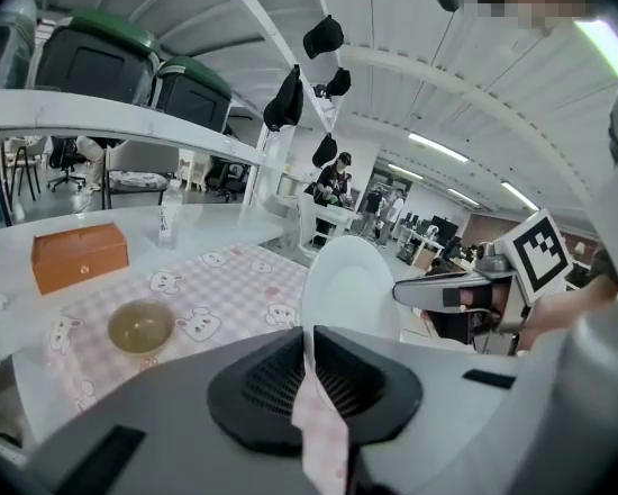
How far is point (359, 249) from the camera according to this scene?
0.16 meters

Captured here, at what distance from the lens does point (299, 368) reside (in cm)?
9.7

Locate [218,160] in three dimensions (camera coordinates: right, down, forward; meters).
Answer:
(-0.992, -0.955, 1.593)

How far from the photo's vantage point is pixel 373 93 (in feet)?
7.17

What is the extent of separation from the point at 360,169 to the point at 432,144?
2.12 metres

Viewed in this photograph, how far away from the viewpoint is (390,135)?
3288 millimetres

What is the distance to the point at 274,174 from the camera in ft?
5.25

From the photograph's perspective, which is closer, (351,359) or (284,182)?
(351,359)

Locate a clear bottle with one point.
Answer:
[171, 214]

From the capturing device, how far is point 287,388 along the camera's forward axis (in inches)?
3.27

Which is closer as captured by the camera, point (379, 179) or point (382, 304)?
point (382, 304)

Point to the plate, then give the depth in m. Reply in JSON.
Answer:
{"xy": [353, 287], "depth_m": 0.155}

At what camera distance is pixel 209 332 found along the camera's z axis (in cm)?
28.7

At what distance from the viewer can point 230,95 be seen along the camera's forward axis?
0.46m

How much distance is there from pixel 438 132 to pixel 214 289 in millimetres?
4123

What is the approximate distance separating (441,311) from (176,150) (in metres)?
1.36

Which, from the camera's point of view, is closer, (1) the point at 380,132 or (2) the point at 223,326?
(2) the point at 223,326

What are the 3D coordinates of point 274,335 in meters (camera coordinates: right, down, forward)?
(-0.021, 0.054, 0.096)

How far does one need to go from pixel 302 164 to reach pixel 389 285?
16.169ft
